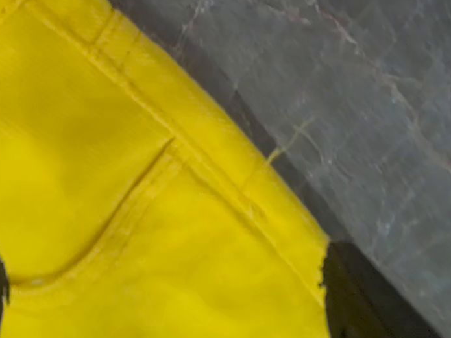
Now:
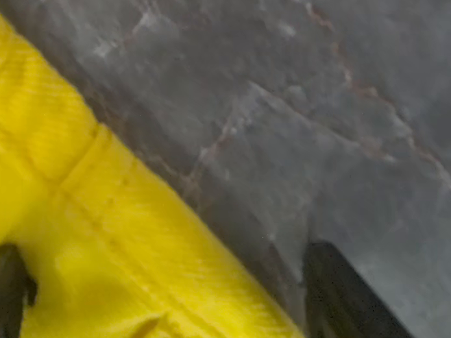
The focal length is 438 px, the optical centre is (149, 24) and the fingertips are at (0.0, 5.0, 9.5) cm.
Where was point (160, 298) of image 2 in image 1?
[166, 122]
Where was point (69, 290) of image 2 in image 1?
[104, 128]
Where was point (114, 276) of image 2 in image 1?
[134, 111]
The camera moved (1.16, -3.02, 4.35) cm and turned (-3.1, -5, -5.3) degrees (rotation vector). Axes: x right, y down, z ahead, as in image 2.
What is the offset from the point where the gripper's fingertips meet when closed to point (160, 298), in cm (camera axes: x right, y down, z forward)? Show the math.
In image 1: (166, 122)
Lens distortion: small
Corrected for the turn = (166, 122) rotated by (3.1, 5, 5.3) degrees = (196, 101)
Shift in y = 101 - 298 = -197 px
Pixels from centre = 101 - 24 = 77 px
Depth = (focal length × move down - pixels from centre × move ahead) / shift = (438 × (-3.02) - 77 × 4.35) / (-197) = (-1322.76 - 334.95) / (-197) = -1657.71 / (-197) = 8.4 cm
Right of the camera ≈ 0.2 cm
Down from the camera ≈ 5.0 cm
From the fingertips = (right, down, depth) - fingertips = (0.2, 5.0, 8.4) - (0.0, 5.0, 9.5) = (0.2, 0.0, -1.1) cm
Between the fingers? yes
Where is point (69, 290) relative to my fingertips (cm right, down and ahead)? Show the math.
In image 1: (104, 128)
Lens distortion: small
Corrected for the turn = (104, 128) rotated by (3.1, 5, 5.3) degrees = (134, 100)
Shift in y = 100 - 290 = -190 px
Pixels from centre = 100 - 24 = 76 px
Depth = (focal length × move down - pixels from centre × move ahead) / shift = (438 × (-3.02) - 76 × 4.35) / (-190) = (-1322.76 - 330.6) / (-190) = -1653.36 / (-190) = 8.7 cm
Right of the camera ≈ -1.6 cm
Down from the camera ≈ 5.0 cm
From the fingertips = (right, down, depth) - fingertips = (-1.6, 5.0, 8.7) - (0.0, 5.0, 9.5) = (-1.6, 0.0, -0.8) cm
Between the fingers? yes
